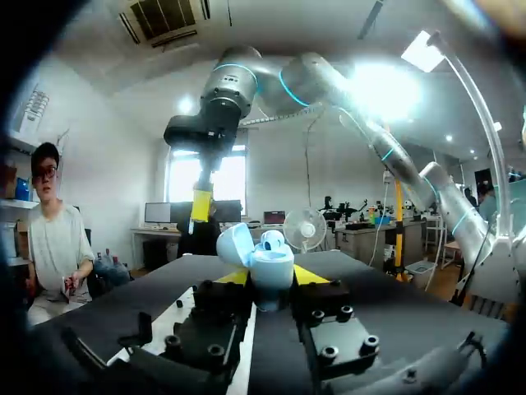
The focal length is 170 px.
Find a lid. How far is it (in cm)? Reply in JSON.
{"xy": [234, 243], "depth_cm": 10.1}
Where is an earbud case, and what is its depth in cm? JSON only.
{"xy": [265, 262], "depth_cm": 9.3}
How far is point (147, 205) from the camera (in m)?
2.443
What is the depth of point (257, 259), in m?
0.095
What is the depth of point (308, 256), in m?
0.658
